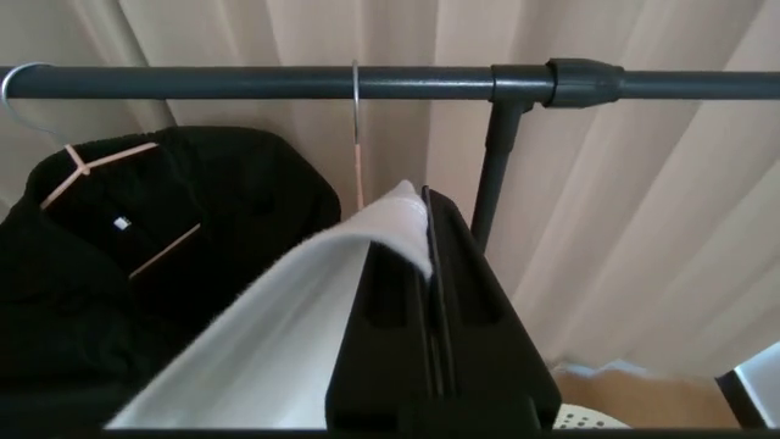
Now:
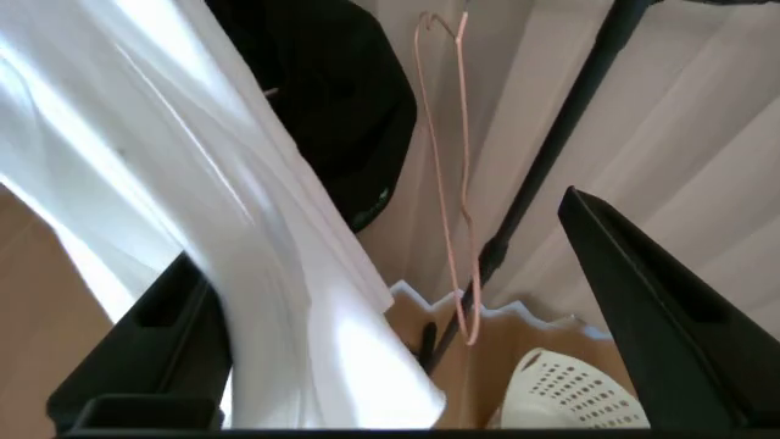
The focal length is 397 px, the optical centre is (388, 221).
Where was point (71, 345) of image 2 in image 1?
out of view
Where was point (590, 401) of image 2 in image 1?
out of view
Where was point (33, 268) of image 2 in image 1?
out of view
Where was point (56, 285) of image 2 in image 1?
out of view
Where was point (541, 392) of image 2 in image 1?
out of view
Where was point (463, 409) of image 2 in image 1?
out of view
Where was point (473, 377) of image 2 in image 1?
out of view
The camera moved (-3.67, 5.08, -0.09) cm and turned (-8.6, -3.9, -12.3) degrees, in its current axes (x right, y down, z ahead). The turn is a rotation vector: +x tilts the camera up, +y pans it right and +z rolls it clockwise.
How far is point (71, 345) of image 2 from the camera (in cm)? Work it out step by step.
Same point in image 1: out of view, so can't triangulate
Depth by eye ~ 118.5 cm
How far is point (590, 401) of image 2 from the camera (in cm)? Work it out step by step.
Same point in image 1: out of view, so can't triangulate
Depth by eye ~ 105.3 cm
